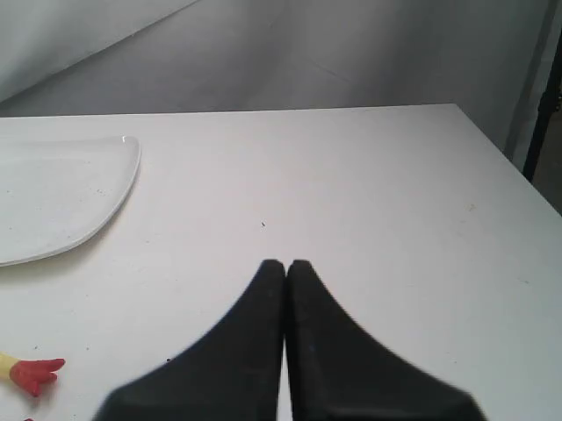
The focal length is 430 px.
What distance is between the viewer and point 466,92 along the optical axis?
34.45 inches

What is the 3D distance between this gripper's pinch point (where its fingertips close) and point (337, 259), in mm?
271

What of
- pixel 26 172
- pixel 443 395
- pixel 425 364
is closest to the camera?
pixel 443 395

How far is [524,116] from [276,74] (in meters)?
0.506

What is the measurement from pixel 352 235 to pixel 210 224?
139mm

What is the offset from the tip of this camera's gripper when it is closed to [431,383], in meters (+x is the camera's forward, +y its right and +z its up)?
(-0.060, 0.019, 0.007)

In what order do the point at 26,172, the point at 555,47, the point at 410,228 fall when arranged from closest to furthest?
1. the point at 410,228
2. the point at 26,172
3. the point at 555,47

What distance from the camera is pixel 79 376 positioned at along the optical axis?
29.6 cm

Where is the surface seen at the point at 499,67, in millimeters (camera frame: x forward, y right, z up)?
(844, 423, 243)

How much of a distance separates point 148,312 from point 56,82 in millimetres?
660

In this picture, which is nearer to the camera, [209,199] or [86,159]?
[209,199]

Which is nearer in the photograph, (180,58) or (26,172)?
(26,172)

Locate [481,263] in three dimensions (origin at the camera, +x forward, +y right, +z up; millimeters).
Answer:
(378, 175, -61)

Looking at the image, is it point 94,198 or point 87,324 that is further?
point 94,198

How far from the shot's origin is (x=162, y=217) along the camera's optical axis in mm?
439

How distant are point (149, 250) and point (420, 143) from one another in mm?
359

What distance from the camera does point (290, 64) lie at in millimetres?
857

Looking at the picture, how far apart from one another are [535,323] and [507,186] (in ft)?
0.626

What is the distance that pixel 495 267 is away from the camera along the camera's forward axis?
374mm

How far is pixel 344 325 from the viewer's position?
8.1 cm

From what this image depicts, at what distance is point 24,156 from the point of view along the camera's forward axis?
54.5 centimetres

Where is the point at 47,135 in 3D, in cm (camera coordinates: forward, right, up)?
(59.4, -31.6, 7.8)

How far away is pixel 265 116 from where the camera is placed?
63.9cm

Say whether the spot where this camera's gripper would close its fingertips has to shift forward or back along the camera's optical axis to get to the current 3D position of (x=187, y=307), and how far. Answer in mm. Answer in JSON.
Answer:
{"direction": "forward", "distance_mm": 224}

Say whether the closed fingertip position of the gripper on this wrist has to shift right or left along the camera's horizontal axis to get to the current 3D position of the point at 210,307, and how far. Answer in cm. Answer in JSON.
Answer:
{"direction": "left", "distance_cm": 5.7}

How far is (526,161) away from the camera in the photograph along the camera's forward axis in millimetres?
892

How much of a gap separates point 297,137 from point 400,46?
0.384 m
